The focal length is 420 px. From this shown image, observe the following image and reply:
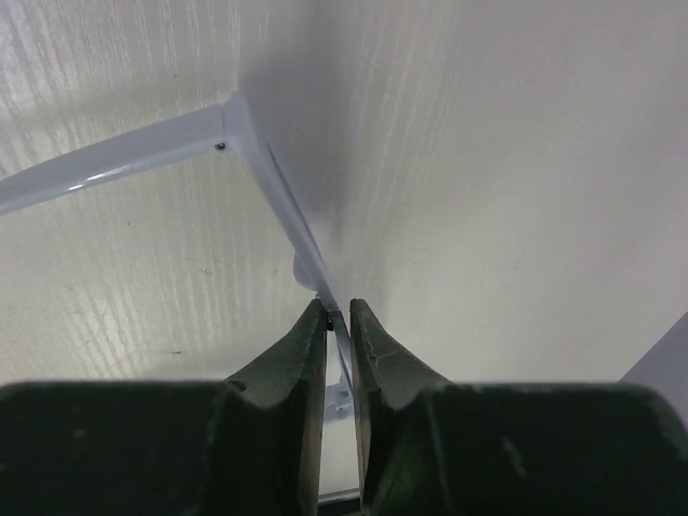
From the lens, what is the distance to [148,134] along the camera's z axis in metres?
0.121

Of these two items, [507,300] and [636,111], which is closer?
[636,111]

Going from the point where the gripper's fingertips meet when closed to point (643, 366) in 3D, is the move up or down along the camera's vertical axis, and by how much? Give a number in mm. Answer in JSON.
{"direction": "down", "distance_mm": 66}

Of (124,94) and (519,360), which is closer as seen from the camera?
(124,94)

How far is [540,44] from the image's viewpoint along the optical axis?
132mm

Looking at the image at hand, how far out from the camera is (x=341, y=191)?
15.1 cm

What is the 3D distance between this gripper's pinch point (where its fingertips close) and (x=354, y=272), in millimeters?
34

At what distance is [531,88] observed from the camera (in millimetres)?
142

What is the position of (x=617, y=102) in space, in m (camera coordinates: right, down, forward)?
(0.101, -0.058, 0.153)

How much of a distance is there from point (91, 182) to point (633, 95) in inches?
7.43

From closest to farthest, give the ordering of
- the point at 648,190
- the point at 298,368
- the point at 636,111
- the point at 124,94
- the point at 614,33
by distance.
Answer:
the point at 298,368
the point at 124,94
the point at 614,33
the point at 636,111
the point at 648,190

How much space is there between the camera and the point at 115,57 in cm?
10.8

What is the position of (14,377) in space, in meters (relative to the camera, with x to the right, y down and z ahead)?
(-0.139, 0.050, 0.175)

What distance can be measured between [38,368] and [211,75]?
0.146 m

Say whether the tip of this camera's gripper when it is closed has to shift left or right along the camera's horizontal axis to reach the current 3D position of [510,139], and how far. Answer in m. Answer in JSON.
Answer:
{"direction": "right", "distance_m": 0.063}

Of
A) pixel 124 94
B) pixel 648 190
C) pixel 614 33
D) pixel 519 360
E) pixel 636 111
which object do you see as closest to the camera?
pixel 124 94

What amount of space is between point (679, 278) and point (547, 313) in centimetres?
8.5

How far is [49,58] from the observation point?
10.5cm

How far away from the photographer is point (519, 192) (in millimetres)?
172

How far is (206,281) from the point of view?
0.165m

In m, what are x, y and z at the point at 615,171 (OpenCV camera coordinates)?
(0.115, -0.037, 0.176)

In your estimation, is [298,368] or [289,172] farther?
[289,172]

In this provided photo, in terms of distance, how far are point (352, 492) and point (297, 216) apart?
11.89 inches

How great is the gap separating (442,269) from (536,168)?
58 mm

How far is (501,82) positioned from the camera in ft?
0.451

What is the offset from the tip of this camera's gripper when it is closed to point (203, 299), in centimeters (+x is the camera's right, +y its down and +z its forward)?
(-5.5, -0.1, 2.1)

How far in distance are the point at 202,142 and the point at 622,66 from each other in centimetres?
14.4
